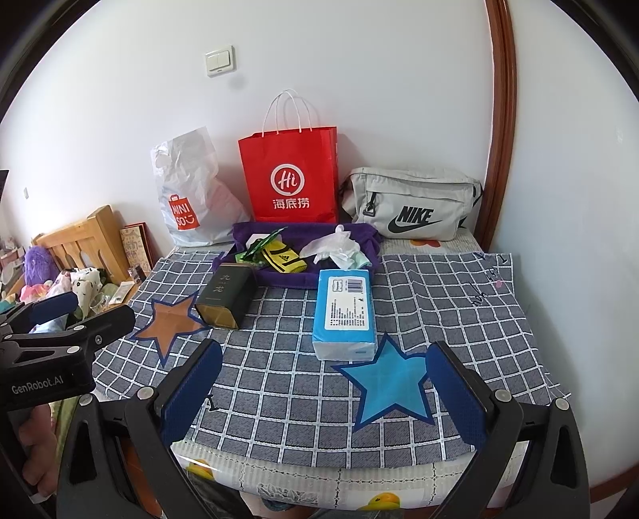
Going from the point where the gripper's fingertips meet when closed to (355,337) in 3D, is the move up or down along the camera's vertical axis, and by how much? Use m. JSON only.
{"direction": "down", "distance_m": 0.056}

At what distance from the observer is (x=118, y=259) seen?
31.71 inches

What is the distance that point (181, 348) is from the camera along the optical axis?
0.380 metres

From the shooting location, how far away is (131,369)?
334 millimetres

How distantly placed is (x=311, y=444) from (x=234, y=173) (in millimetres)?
724

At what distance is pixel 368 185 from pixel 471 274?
33.2cm

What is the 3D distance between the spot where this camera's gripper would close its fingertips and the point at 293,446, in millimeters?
236

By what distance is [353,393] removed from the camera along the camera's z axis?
321mm

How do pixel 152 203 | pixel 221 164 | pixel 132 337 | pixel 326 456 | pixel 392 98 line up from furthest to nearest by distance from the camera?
pixel 152 203 > pixel 221 164 > pixel 392 98 > pixel 132 337 > pixel 326 456

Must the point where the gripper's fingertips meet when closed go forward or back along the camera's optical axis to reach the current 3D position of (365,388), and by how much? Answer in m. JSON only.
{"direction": "forward", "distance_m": 0.196}

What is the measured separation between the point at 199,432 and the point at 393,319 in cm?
37.2

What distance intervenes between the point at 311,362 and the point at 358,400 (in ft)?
0.313

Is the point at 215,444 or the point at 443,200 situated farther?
the point at 443,200

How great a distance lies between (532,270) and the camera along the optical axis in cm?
47.7

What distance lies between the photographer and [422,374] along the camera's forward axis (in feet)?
1.072

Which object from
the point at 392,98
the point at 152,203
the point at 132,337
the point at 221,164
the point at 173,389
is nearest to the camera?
the point at 173,389

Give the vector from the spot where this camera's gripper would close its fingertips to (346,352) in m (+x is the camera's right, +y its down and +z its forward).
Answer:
(0.031, 0.082, 0.219)

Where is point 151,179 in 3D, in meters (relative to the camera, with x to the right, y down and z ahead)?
(-0.633, -0.336, 0.691)

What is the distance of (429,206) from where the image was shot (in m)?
0.564

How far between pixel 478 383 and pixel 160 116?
3.078ft

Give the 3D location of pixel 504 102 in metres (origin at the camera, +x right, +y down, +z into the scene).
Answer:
(0.512, -0.482, 0.431)

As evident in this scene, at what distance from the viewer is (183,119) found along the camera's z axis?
0.566 metres

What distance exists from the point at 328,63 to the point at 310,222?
451mm

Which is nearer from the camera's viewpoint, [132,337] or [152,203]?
[132,337]

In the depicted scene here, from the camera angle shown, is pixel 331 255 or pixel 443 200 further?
pixel 443 200

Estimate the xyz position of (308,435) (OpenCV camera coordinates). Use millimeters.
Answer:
(-22, 218, 274)

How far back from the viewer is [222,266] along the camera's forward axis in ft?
1.550
